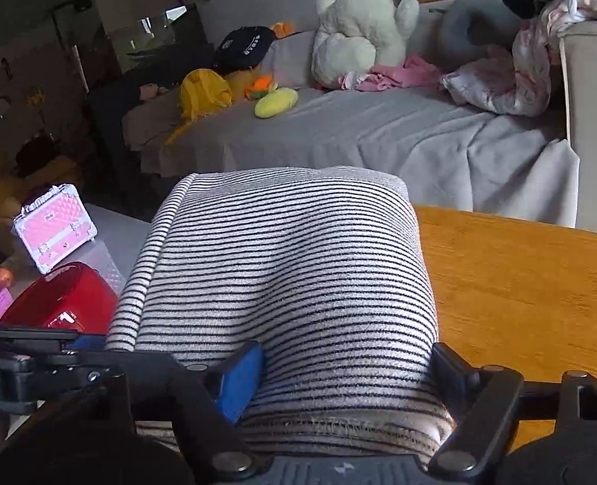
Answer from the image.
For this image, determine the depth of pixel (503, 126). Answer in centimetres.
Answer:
approx. 59.7 cm
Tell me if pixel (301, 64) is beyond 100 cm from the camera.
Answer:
yes
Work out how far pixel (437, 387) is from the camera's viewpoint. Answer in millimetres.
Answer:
approx. 118 mm
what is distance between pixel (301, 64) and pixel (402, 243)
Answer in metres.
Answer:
approx. 1.675 m
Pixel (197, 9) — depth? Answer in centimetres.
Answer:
approx. 234.6 cm
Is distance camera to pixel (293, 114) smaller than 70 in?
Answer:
yes
